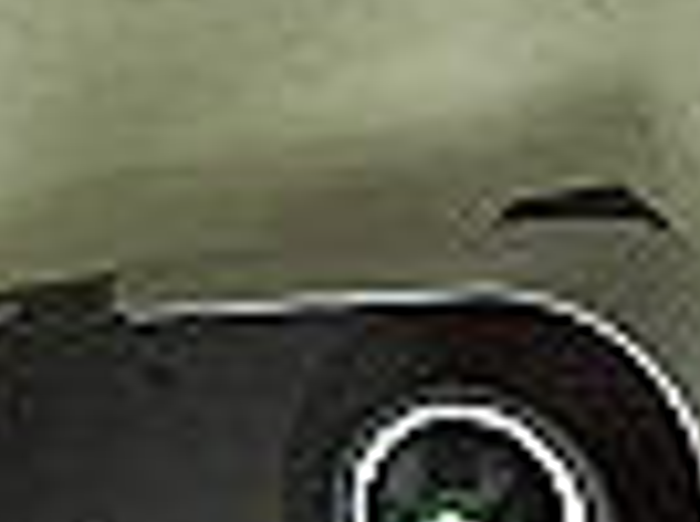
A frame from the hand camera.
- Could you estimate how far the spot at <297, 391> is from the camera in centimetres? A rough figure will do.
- 25 cm
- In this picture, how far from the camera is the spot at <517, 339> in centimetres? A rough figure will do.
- 23 cm
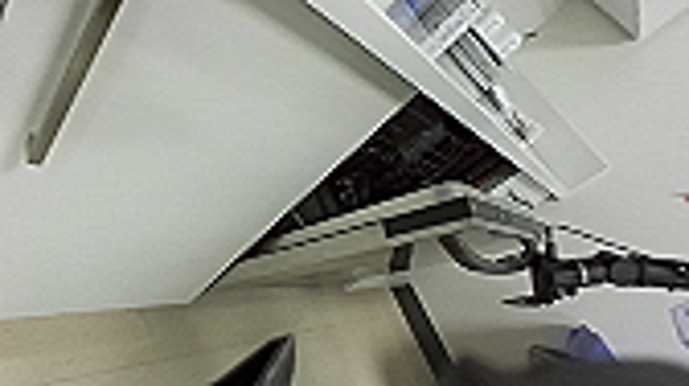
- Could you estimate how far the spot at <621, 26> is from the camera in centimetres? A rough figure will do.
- 149 cm
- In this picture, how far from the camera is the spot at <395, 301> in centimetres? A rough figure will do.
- 181 cm
